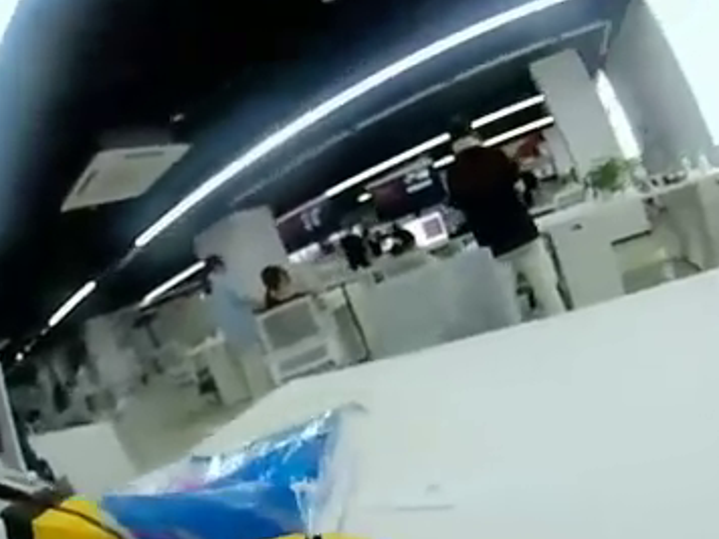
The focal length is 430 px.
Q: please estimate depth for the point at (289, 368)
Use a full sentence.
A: The point at (289, 368) is at a depth of 3.07 metres.
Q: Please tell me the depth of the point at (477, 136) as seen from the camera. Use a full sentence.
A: In camera coordinates, the point at (477, 136) has a depth of 2.78 metres.
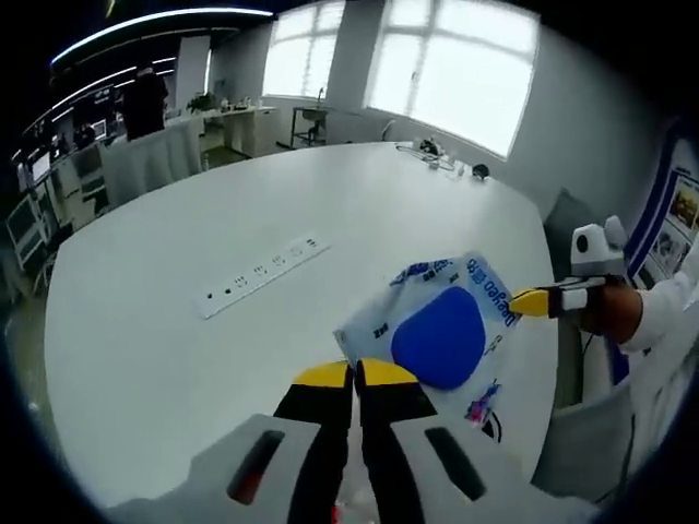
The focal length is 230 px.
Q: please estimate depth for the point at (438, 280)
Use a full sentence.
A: The point at (438, 280) is at a depth of 0.20 metres.
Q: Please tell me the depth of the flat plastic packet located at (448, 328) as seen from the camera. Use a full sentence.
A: In camera coordinates, the flat plastic packet located at (448, 328) has a depth of 0.17 metres.
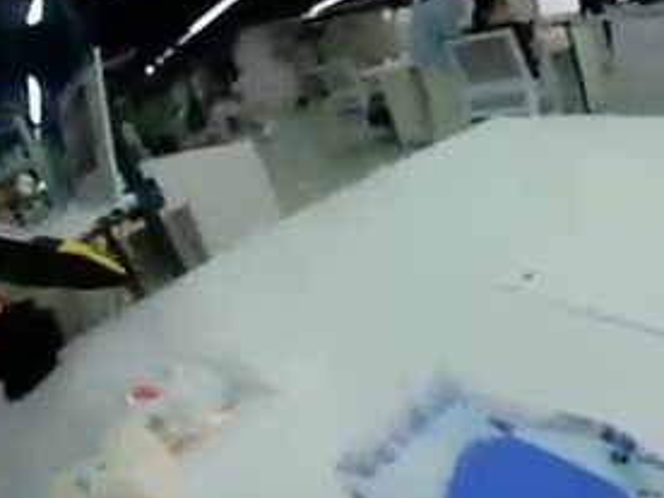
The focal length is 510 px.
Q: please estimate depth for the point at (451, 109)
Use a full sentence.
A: The point at (451, 109) is at a depth of 3.52 metres.
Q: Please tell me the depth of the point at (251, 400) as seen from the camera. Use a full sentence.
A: In camera coordinates, the point at (251, 400) has a depth of 0.42 metres.
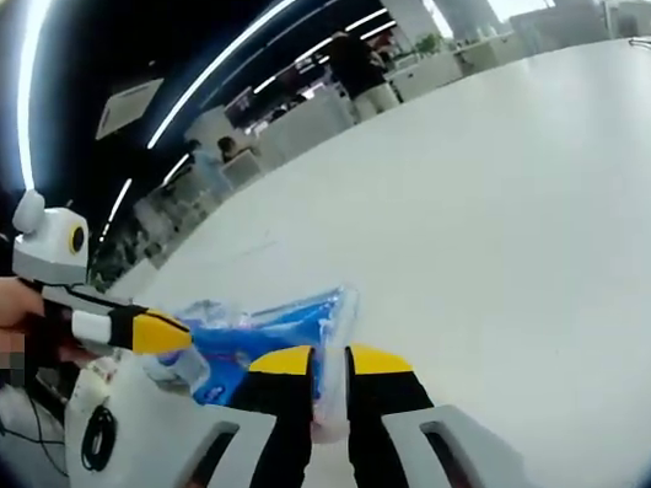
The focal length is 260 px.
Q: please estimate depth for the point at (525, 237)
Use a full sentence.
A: The point at (525, 237) is at a depth of 0.13 metres.
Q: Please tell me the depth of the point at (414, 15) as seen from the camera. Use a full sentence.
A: In camera coordinates, the point at (414, 15) has a depth of 3.48 metres.
